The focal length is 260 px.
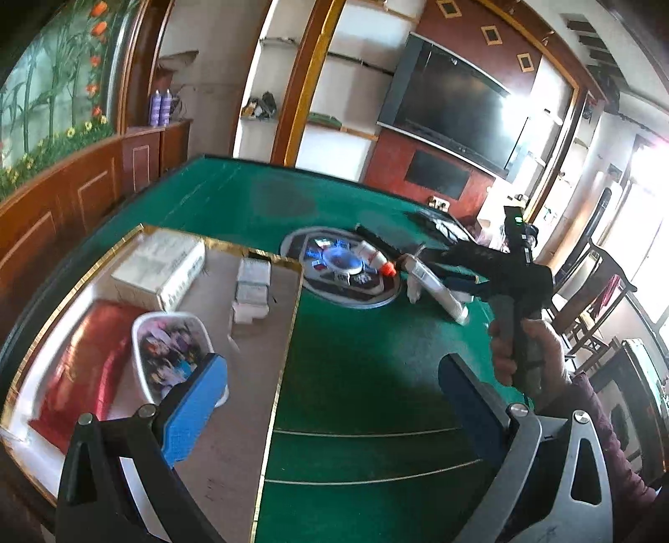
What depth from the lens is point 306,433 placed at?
0.612 feet

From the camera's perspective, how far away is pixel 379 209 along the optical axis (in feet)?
2.026

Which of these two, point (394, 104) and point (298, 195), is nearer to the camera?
point (298, 195)

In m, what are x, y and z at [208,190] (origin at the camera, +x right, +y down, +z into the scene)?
(-0.259, -0.187, 0.464)

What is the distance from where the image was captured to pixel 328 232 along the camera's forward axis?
1.480ft

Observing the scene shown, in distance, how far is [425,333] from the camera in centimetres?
32.1

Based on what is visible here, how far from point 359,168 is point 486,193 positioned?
1110 mm

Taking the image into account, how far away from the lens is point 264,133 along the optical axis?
135.4 cm

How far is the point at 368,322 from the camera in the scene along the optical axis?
1.015ft

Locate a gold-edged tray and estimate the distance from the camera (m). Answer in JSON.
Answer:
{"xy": [259, 376], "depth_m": 0.206}

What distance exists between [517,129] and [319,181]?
179.3 centimetres

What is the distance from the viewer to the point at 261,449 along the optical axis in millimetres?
160

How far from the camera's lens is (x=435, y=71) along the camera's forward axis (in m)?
1.084

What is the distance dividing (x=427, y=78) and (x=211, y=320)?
1.689 metres

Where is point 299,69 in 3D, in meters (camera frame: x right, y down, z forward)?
(-0.197, -1.218, 1.100)

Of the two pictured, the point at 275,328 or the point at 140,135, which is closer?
the point at 275,328

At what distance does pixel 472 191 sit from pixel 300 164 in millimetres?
1359

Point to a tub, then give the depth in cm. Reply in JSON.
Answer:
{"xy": [171, 351], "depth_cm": 16.9}
